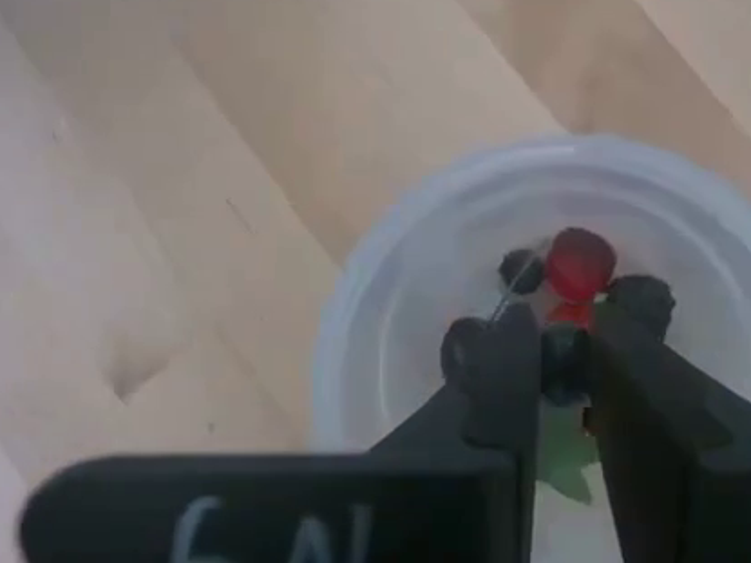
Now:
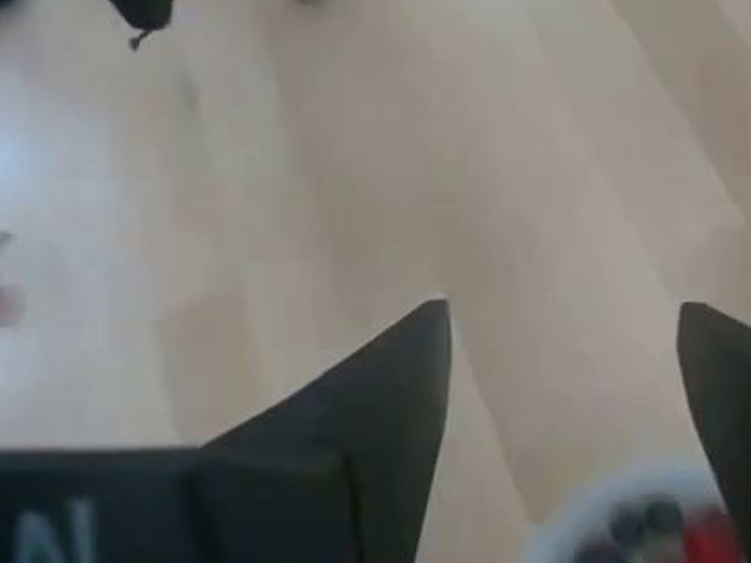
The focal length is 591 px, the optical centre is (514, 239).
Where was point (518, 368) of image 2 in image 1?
[297, 132]
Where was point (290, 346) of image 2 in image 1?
[24, 191]
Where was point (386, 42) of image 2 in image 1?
out of view
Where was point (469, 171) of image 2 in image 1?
out of view
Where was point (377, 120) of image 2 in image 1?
out of view
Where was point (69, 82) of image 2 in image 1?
out of view
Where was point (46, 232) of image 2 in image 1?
out of view
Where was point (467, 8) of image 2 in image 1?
out of view
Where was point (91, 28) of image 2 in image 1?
out of view
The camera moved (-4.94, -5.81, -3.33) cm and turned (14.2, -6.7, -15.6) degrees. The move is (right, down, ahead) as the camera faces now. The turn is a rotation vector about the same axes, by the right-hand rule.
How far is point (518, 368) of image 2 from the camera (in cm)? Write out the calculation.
Match in image 1: (297, 132)
Lens distortion: small
Corrected for the turn = (297, 132) rotated by (-14.2, 6.7, 15.6) degrees = (391, 237)
Parallax in y = 237 − 368 = -131 px
Pixels from centre = 237 − 239 = -2 px
Depth = (focal length × move down − pixels from centre × move ahead) / parallax = (591 × (-5.81) − (-2) × (-3.33)) / (-131) = (-3433.71 − 6.66) / (-131) = -3440.37 / (-131) = 26.3 cm
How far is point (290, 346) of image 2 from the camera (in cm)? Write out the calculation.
Match in image 1: (24, 191)
Lens distortion: small
Corrected for the turn = (24, 191) rotated by (-14.2, 6.7, 15.6) degrees = (145, 225)
Parallax in x = 145 − 290 = -145 px
Pixels from centre = 145 − 514 = -369 px
Depth = (focal length × move right − pixels from centre × move ahead) / parallax = (591 × (-4.94) − (-369) × (-3.33)) / (-145) = (-2919.54 − 1228.77) / (-145) = -4148.31 / (-145) = 28.6 cm
